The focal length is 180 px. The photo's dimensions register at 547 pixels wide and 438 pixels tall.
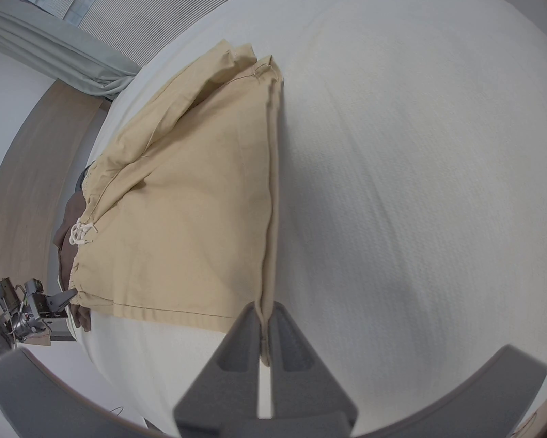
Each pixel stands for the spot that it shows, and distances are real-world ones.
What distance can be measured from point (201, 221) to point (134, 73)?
137.1 cm

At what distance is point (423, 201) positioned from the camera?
8.1 centimetres

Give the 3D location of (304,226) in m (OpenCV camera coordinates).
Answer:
(0.019, 0.005, 0.108)

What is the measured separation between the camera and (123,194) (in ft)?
0.630

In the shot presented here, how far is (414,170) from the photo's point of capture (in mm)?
85

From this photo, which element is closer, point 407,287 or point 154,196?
point 407,287

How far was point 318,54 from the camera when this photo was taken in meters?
0.131

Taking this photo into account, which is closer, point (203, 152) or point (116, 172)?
point (203, 152)

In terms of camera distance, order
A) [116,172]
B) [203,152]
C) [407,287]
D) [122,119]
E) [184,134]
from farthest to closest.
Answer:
[122,119]
[116,172]
[184,134]
[203,152]
[407,287]

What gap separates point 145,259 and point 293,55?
0.270m

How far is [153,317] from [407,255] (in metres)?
0.210

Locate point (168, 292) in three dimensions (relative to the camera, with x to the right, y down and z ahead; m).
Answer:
(-0.095, 0.068, 0.139)

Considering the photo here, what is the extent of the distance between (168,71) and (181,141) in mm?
399

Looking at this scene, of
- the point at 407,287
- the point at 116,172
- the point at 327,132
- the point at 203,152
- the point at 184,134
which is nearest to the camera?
the point at 407,287

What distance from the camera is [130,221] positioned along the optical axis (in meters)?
0.175

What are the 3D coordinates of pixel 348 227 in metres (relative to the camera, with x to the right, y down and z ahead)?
(0.042, 0.005, 0.096)

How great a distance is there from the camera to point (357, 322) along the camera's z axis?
3.28 inches

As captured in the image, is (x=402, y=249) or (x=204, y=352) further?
(x=204, y=352)

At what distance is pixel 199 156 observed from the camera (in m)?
0.138

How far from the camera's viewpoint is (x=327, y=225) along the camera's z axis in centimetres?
10.2

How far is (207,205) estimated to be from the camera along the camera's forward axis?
137mm

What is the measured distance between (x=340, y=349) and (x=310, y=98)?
0.175 m

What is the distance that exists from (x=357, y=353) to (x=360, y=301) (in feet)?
0.099
